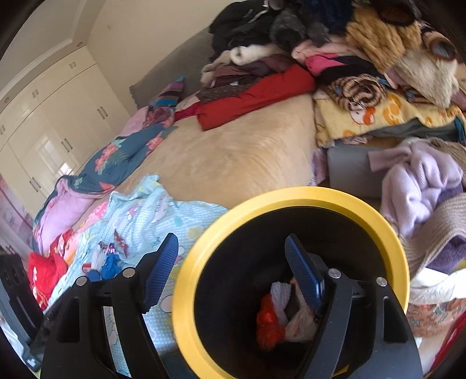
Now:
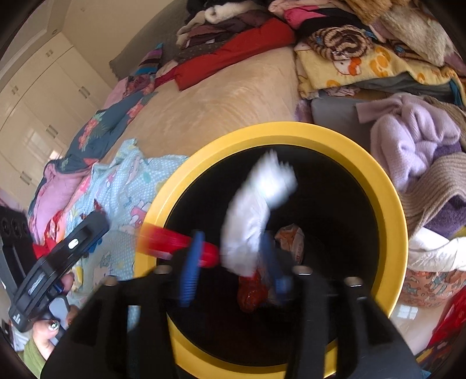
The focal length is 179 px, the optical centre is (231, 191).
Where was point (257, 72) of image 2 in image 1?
[281, 122]
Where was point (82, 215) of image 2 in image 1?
[101, 243]
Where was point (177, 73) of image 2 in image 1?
[201, 112]
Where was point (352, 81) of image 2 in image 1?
[366, 130]
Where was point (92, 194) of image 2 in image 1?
[110, 223]
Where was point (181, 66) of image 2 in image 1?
[205, 106]
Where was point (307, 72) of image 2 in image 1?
[325, 122]
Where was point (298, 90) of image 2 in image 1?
[315, 138]
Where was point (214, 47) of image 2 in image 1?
[239, 90]
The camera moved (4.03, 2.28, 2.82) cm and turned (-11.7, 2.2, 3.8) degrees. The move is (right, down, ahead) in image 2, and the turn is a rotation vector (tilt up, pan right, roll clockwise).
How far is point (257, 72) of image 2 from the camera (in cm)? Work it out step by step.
Match in image 1: (281, 122)
Lens distortion: too large to triangulate
Estimated depth: about 41.3 cm
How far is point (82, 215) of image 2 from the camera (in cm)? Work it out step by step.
Match in image 1: (101, 243)
Lens distortion: too large to triangulate
Estimated depth: about 34.1 cm
